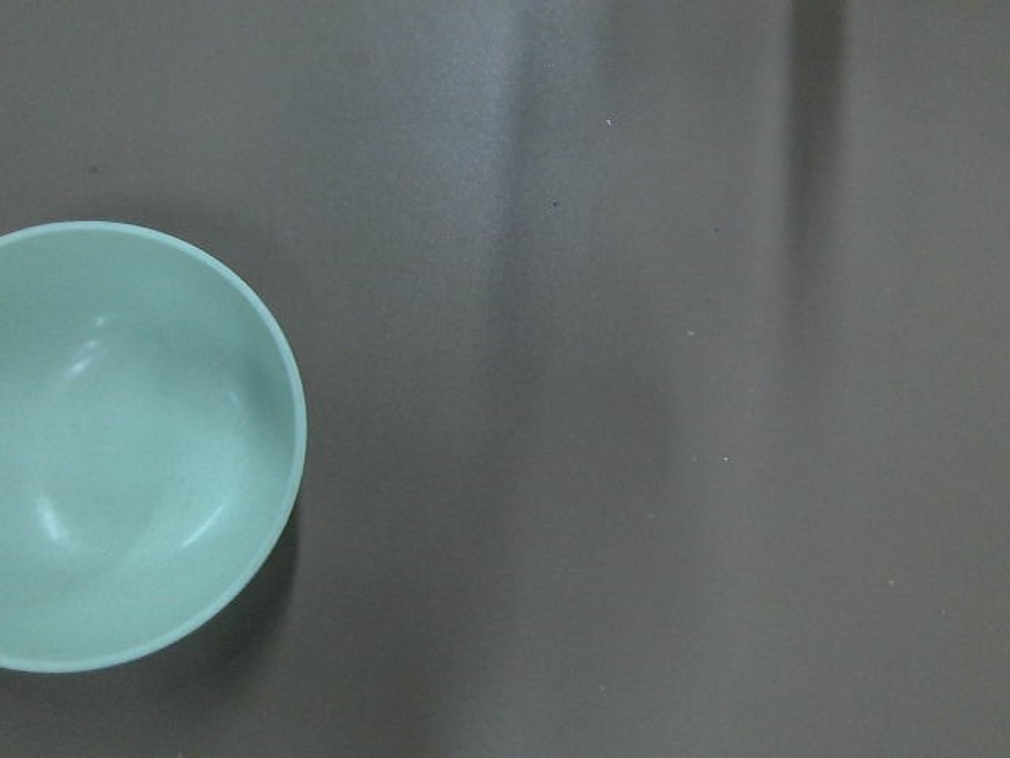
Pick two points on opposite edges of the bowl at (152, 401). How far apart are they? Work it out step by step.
True span ≈ 12.8 cm
Edge pixels: (153, 231), (153, 651)
Span in the image = 651 − 231 = 420 px
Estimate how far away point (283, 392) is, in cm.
23.6
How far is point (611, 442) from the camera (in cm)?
29.1
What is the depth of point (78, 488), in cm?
26.4
